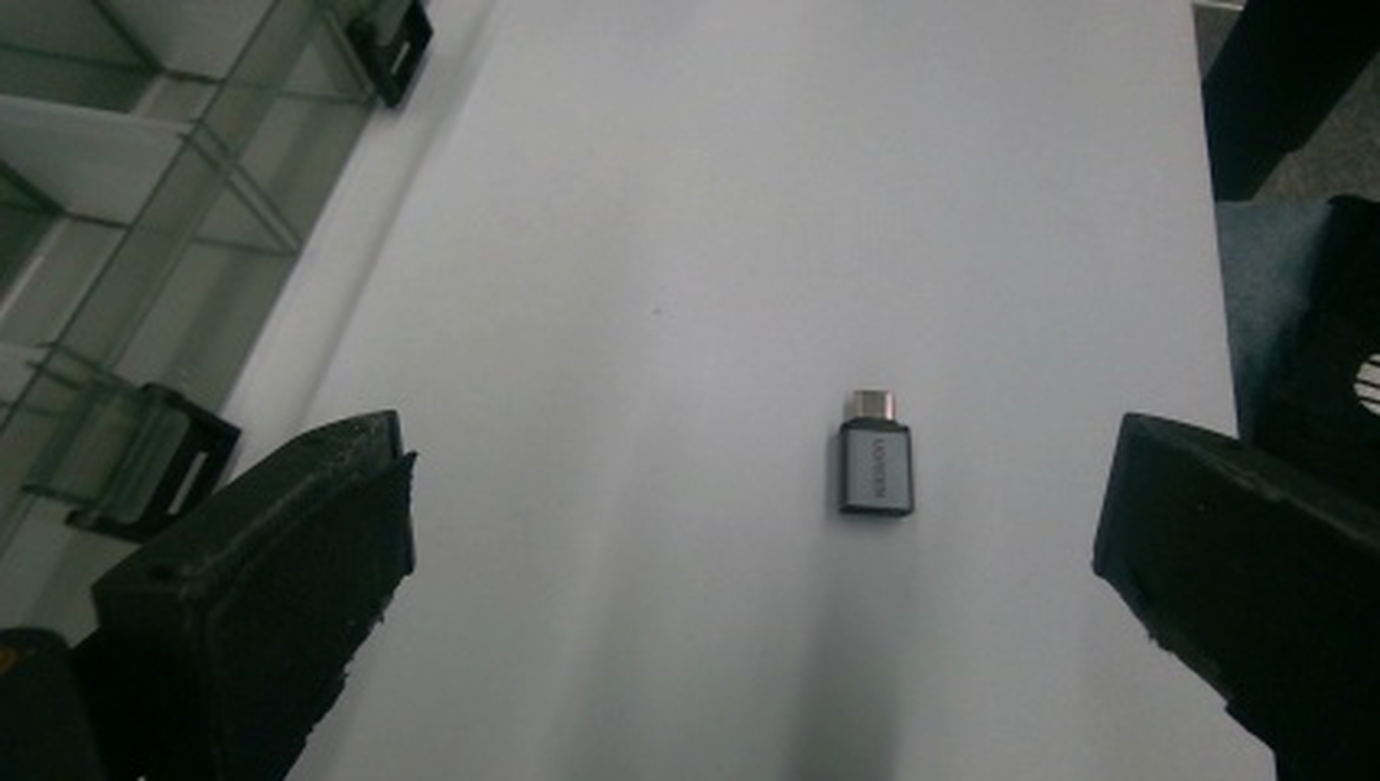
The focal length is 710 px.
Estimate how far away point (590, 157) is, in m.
0.184
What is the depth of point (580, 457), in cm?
15.3
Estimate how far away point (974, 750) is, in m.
0.132
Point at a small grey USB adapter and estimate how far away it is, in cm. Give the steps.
Position in the image: (873, 437)
Endpoints: (841, 453), (909, 453)
Span in the image = 909 - 841 = 68 px
Physical span ≈ 1.4 cm
Depth = focal length * physical span / span in the image = 710 * 1.4 / 68 = 14.6 cm
